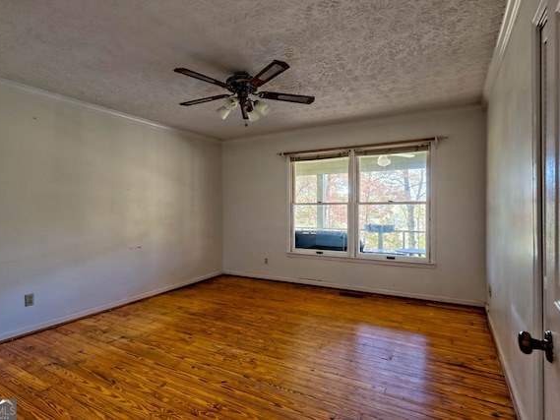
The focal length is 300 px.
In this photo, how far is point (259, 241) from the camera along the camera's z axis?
5438 millimetres

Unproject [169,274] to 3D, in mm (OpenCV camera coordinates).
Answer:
(-1726, 1013, 4658)

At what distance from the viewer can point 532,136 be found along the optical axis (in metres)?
1.52

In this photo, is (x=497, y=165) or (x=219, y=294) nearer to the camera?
(x=497, y=165)

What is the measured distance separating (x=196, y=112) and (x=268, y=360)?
3.09 metres

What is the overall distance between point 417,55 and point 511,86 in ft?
2.54

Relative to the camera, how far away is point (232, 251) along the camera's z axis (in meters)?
5.71

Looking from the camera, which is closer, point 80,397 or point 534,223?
point 534,223

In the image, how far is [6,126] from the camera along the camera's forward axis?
285cm

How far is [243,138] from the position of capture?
550 centimetres

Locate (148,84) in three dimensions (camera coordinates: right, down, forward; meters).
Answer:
(-1.34, -1.27, 3.01)

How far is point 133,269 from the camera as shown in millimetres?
4092

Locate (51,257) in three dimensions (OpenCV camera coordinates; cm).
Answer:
(-249, 51, 320)

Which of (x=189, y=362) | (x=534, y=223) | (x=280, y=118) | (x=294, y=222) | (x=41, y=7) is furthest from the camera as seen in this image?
(x=294, y=222)

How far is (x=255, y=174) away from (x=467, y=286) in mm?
3602

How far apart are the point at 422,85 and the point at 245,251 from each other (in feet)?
12.4

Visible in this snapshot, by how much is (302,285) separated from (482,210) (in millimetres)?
2707

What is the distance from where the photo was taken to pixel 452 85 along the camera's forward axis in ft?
10.7

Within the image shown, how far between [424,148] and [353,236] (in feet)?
5.17

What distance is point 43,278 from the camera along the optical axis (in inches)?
123

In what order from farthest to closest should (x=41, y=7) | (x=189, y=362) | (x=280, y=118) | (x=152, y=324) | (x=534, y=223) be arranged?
(x=280, y=118)
(x=152, y=324)
(x=189, y=362)
(x=41, y=7)
(x=534, y=223)

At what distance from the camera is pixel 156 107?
3.72 m

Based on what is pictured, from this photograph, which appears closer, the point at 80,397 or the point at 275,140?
the point at 80,397
